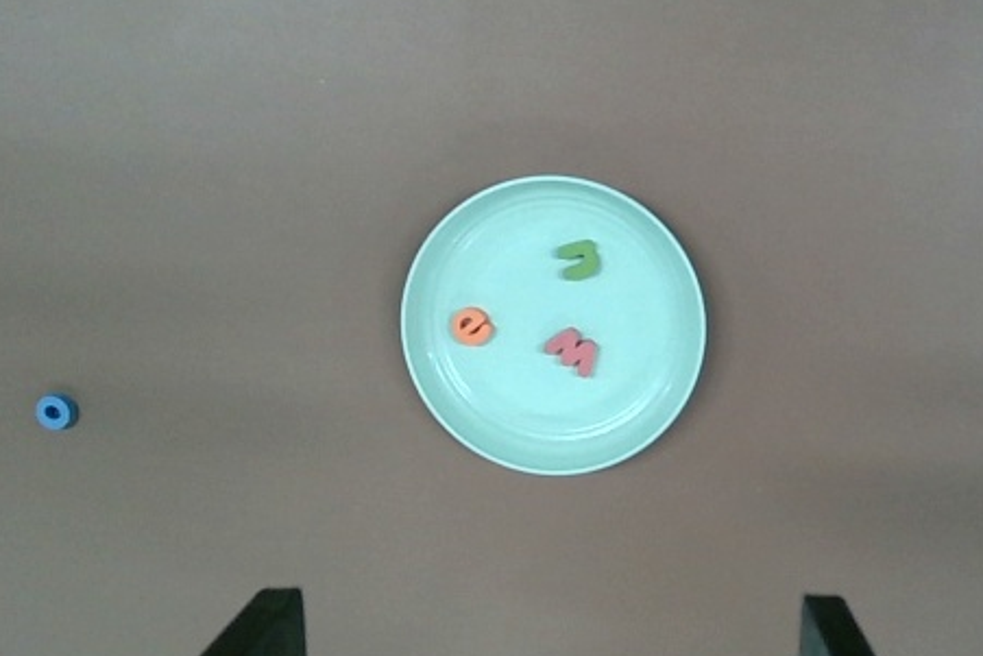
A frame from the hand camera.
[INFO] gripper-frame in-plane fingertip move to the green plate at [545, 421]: left by 0.033m, down by 0.068m
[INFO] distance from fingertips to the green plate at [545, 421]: 0.419m
